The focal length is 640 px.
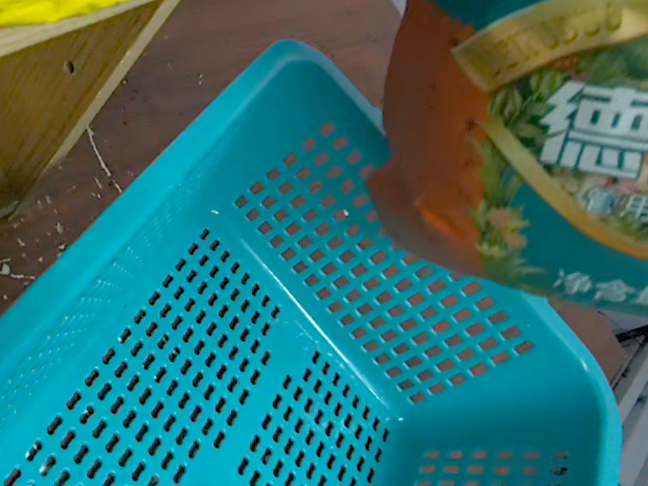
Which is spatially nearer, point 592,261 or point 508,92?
point 508,92

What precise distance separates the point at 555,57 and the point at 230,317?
0.693 feet

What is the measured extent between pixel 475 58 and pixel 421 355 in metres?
0.212

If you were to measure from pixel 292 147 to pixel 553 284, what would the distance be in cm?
14.1

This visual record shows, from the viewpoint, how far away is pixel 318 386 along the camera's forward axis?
0.406 meters

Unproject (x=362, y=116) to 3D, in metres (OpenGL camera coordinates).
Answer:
(0.016, 0.061, -0.351)

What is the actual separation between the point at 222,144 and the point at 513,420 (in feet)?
0.716

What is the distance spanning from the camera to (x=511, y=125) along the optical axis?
0.248 m

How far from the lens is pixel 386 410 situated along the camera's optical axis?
1.422 ft

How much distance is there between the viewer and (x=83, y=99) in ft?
0.783

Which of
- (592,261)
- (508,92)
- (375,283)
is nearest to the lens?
(508,92)

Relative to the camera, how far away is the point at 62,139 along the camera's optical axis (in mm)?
253

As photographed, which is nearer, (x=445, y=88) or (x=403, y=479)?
(x=445, y=88)

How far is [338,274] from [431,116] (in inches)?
6.12

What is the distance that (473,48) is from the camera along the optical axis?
0.238 m

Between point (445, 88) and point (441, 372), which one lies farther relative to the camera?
point (441, 372)

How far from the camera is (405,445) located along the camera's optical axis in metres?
0.423

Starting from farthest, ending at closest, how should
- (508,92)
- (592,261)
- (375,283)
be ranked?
(375,283) → (592,261) → (508,92)

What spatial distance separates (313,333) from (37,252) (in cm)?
18.2

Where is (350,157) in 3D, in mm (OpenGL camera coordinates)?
(10, 43, -363)

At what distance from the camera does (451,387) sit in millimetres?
418

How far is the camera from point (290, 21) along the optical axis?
55.2 centimetres

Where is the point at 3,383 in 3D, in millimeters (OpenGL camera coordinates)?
(-99, -43, -184)
